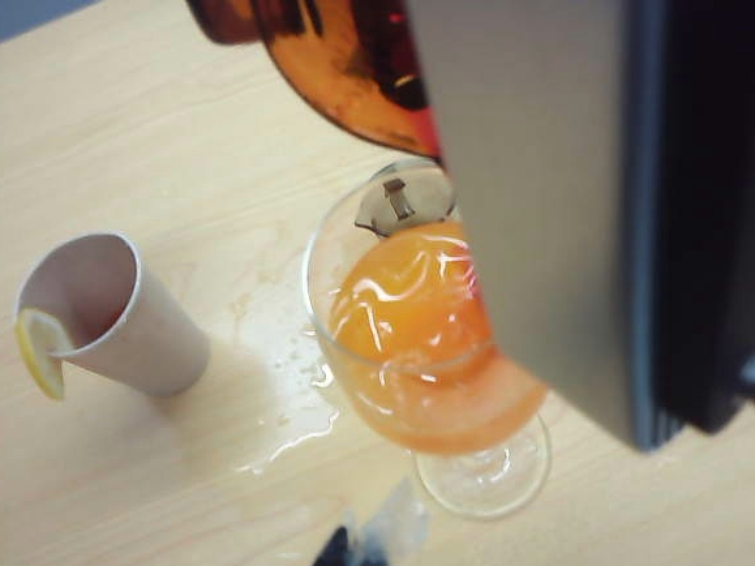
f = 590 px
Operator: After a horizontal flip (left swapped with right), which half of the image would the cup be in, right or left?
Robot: right
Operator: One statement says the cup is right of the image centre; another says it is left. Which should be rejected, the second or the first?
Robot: the first
